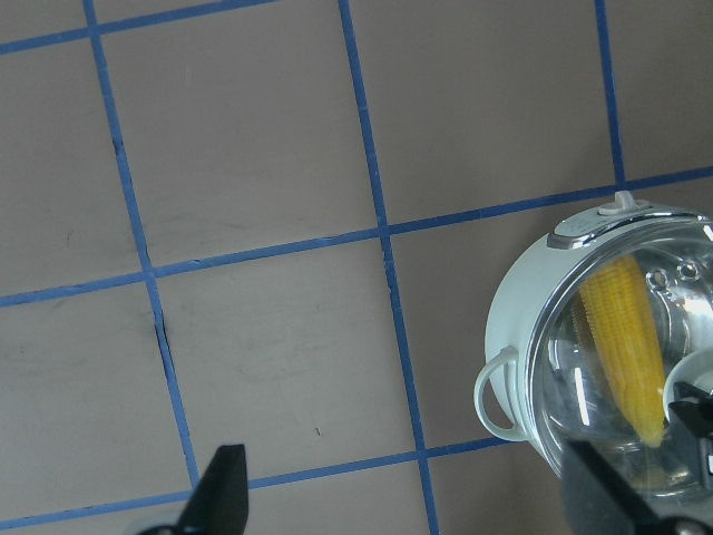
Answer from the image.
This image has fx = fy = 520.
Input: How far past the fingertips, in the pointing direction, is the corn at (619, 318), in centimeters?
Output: 27.2 cm.
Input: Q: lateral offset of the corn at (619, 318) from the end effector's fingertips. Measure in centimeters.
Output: Right by 20.6 cm.
